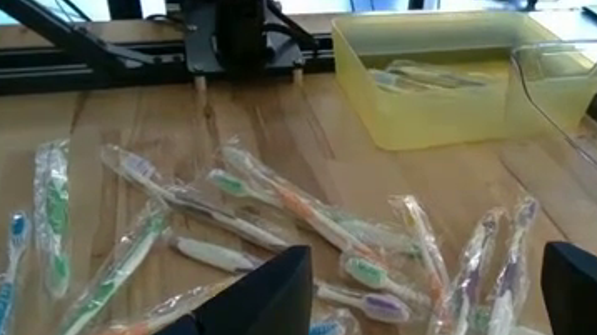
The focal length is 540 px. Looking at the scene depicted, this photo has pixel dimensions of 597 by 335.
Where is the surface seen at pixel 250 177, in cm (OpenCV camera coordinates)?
(-3.7, 0.8, 46.5)

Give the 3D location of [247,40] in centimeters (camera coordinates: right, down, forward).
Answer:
(-5.2, -13.7, 60.1)

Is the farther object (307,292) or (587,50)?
(587,50)

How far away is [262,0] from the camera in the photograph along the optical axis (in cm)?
59.1

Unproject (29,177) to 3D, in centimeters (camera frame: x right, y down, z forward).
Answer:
(-21.5, 0.8, 47.7)

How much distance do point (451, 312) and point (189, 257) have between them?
7.37 inches

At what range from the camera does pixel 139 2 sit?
3.547 ft

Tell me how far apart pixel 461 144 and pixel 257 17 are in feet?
0.841

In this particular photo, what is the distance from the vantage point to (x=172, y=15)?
2.402ft

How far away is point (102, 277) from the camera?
378 mm

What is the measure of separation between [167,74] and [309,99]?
0.153 meters

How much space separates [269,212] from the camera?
439 millimetres

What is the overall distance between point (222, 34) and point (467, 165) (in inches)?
11.71

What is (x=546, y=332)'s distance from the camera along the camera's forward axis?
33.8cm

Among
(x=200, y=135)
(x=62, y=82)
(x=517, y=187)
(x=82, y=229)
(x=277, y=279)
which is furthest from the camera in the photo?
(x=62, y=82)

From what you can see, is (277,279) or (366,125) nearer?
(277,279)

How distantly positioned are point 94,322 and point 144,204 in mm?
114

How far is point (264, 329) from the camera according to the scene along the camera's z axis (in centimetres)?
7.5

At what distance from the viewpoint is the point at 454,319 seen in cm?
32.5

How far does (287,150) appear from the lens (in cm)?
51.2

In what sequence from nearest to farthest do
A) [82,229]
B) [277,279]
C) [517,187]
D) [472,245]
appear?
[277,279], [472,245], [82,229], [517,187]

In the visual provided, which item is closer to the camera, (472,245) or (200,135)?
(472,245)

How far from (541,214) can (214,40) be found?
396 millimetres
